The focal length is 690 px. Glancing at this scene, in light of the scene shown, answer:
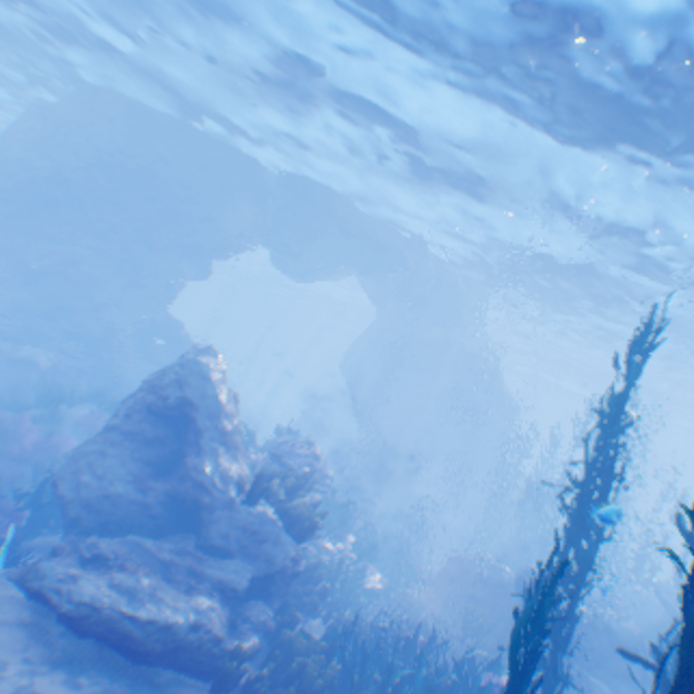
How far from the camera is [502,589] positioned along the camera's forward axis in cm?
1752

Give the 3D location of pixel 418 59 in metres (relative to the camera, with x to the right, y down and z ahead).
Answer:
(1.77, -6.87, 15.93)

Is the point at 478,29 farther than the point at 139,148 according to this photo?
No

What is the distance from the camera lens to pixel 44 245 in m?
27.9

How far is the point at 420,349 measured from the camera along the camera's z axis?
117ft

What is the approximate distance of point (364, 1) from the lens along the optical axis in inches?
571

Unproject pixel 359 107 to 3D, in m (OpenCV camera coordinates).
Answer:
(0.50, -7.11, 20.11)

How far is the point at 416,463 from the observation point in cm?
3362

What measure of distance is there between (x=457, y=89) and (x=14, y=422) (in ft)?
48.8

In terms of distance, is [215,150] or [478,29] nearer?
[478,29]

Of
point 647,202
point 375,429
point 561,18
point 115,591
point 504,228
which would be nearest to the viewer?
point 115,591

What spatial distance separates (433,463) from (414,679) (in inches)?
948

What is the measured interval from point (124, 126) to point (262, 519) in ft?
67.8

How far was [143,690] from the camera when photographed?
9014 mm

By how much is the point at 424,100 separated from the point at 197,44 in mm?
7217

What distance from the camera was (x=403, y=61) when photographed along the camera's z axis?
16361 millimetres

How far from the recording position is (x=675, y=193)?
17.0m

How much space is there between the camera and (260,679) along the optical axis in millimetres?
9957

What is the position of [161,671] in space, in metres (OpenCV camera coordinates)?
(-2.20, 4.02, 9.55)

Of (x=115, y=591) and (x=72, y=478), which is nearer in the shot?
(x=115, y=591)

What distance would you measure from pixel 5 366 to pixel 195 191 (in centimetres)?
1028

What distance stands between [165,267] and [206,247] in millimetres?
1766

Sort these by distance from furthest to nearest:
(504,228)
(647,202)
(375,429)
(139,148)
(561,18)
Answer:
(375,429) → (139,148) → (504,228) → (647,202) → (561,18)
